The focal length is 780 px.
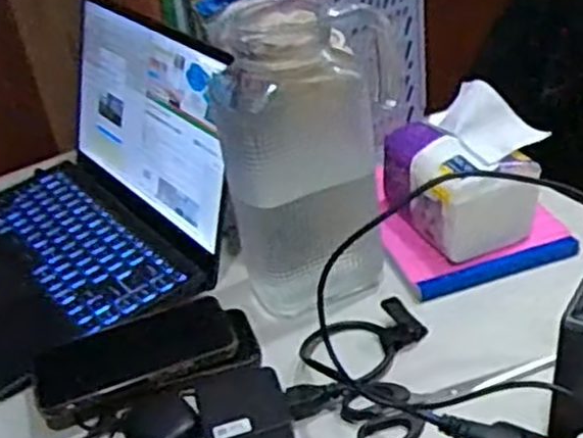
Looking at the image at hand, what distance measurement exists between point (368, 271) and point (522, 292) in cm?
14.2

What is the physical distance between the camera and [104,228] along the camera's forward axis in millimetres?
849

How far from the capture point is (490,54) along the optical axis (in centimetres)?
105.1

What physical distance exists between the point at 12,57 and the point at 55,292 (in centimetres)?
43.4

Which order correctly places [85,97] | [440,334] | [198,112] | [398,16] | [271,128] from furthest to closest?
[85,97]
[398,16]
[198,112]
[440,334]
[271,128]

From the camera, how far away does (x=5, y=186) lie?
3.224 ft

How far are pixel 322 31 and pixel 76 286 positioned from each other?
35.3 centimetres

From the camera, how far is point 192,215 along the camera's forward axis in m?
0.78

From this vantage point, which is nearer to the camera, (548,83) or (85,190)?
(85,190)

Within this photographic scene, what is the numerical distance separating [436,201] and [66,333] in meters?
0.36

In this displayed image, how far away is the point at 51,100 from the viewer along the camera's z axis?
116.1cm

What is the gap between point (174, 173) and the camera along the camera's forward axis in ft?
2.65

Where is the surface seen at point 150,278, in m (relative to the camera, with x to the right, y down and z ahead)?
(-0.137, 0.058, 0.761)

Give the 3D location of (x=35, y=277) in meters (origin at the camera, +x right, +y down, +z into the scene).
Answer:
(-0.261, 0.060, 0.797)

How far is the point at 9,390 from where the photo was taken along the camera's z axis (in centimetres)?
67.9

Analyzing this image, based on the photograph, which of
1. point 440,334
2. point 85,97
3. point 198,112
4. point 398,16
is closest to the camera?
point 440,334

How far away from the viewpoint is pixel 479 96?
2.479 ft

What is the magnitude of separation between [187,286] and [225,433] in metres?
0.21

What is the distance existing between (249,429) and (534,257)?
1.092 feet

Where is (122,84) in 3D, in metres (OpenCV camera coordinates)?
(-0.187, -0.148, 0.875)

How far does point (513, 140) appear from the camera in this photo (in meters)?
0.72

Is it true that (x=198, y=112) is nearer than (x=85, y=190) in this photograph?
Yes

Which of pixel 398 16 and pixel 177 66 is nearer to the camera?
pixel 177 66
